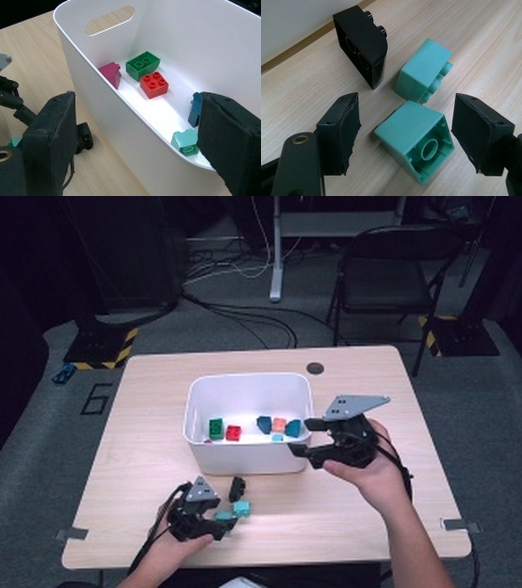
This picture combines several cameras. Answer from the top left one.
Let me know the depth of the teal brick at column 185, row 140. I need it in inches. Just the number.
11.5

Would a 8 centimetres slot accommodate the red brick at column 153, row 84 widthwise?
yes

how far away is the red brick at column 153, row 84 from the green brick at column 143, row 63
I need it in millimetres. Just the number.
47

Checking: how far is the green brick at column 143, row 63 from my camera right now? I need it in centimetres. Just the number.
39.6

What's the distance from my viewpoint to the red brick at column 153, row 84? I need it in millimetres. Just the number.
367

